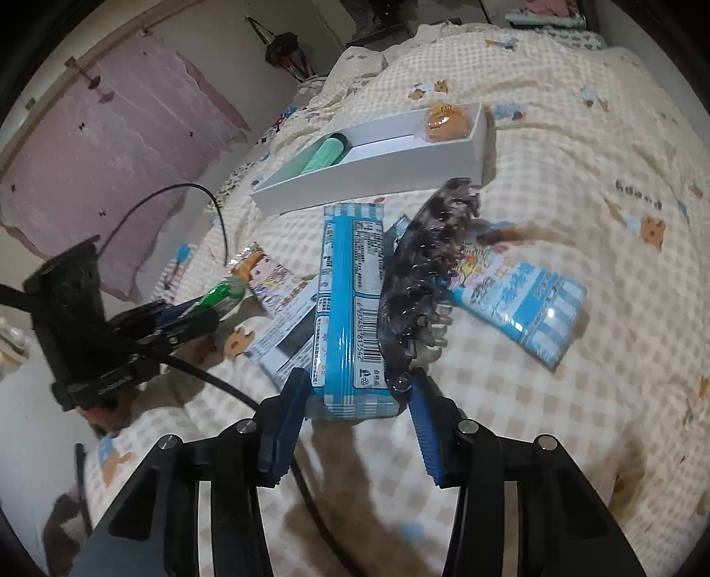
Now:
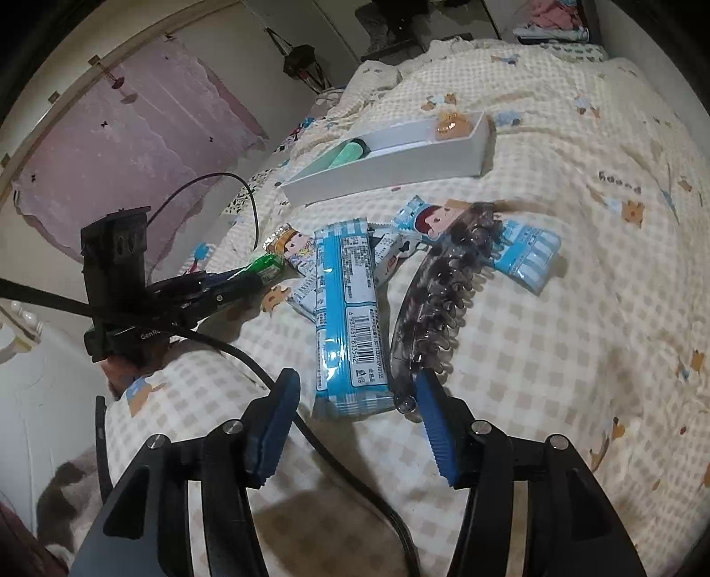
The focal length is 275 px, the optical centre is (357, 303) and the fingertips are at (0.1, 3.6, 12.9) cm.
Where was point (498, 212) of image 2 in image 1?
[506, 241]
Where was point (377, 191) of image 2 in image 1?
[359, 201]
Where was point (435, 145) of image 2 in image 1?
[429, 148]
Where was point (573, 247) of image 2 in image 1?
[595, 291]
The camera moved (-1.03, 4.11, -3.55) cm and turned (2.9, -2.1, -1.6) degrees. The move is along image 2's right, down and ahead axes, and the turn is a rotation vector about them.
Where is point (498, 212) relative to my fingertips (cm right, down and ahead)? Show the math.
Match in image 1: (506, 241)
Lens distortion: too large to triangulate
Estimated depth ~ 17.9 cm
Right of the camera ~ 10.6 cm
Down from the camera ~ -6.9 cm
Offset = (right, down, depth) - fingertips = (10.6, -6.9, 17.9) - (0.1, 3.6, 12.9) = (10.5, -10.5, 5.0) cm
Between the fingers? no
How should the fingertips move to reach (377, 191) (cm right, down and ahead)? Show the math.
Match in image 1: (359, 201)
Lens distortion: too large to triangulate
Estimated depth ~ 28.3 cm
Right of the camera ~ 2.2 cm
Down from the camera ~ -12.3 cm
Offset = (right, down, depth) - fingertips = (2.2, -12.3, 28.3) - (0.1, 3.6, 12.9) = (2.1, -15.9, 15.4) cm
Between the fingers? no
